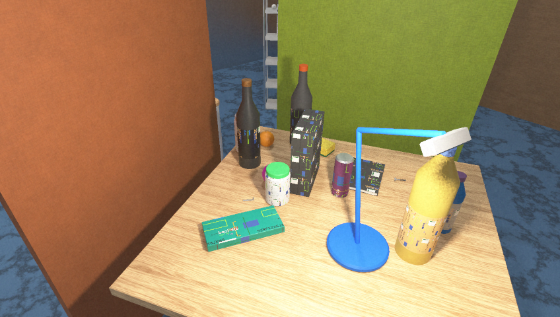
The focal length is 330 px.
Looking at this photo, is pixel (279, 72) or pixel (269, 143) farther from where the picture was taken?
[a] pixel (279, 72)
[b] pixel (269, 143)

a

Depth of the bottle seen at (248, 129) from the viewer?
[a] 1989 millimetres
[b] 1044 millimetres

b

Distance between the box seen at (242, 228) and the jar seen at (277, 183) please
[a] 1466 millimetres
[b] 693 millimetres
[c] 327 millimetres
[d] 155 millimetres

d

Please report the distance between the lens and the box seen at (242, 228).
[a] 4187 millimetres
[b] 1907 millimetres
[c] 868 millimetres
[d] 395 millimetres

c

What depth does the camera see the can seen at (342, 175) at?
[a] 468 millimetres
[b] 959 millimetres

b

What's the camera depth reading for the jar seen at (277, 183)?
[a] 3045 millimetres
[b] 1675 millimetres
[c] 921 millimetres

c

From this vantage point, how far off is pixel (329, 251)?
[a] 1538 millimetres
[b] 825 millimetres

b

Compute the depth of pixel (405, 187) in camera coordinates.
[a] 2077 millimetres
[b] 1060 millimetres

b

